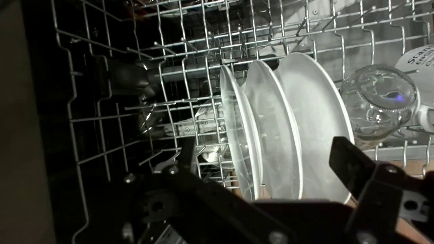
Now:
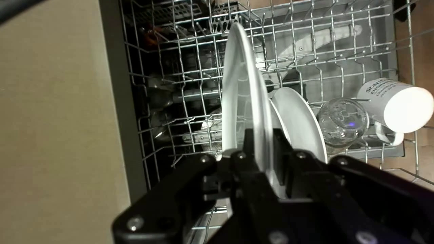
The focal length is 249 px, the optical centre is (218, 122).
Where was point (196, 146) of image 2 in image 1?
[179, 140]
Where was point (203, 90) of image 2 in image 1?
[187, 67]
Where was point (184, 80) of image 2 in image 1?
[165, 55]
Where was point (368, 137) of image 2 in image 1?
[407, 130]
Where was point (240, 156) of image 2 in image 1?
on the gripper
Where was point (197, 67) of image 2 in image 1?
[182, 40]
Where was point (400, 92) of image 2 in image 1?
out of view
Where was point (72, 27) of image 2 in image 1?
out of view
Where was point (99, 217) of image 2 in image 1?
out of view
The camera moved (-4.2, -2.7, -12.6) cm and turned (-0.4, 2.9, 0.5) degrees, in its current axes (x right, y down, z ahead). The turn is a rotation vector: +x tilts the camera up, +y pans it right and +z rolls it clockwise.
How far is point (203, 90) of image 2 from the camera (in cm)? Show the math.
Same point in image 1: (187, 67)
Lens distortion: small
Corrected for the turn = (187, 67) rotated by (0.4, -2.9, -0.5) degrees = (174, 65)
Disparity in x = 174 − 203 = -29 px
Pixels from centre = 174 − 218 = -44 px
Depth = (focal length × move right − pixels from centre × move ahead) / disparity = (249 × (-4.2) − (-44) × (-12.6)) / (-29) = (-1045.8 − 554.4) / (-29) = -1600.2 / (-29) = 55.2 cm
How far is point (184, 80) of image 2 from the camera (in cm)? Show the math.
Same point in image 1: (165, 55)
Lens distortion: small
Corrected for the turn = (165, 55) rotated by (0.4, -2.9, -0.5) degrees = (151, 53)
Disparity in x = 151 − 184 = -33 px
Pixels from centre = 151 − 218 = -67 px
Depth = (focal length × move right − pixels from centre × move ahead) / disparity = (249 × (-4.2) − (-67) × (-12.6)) / (-33) = (-1045.8 − 844.2) / (-33) = -1890 / (-33) = 57.3 cm
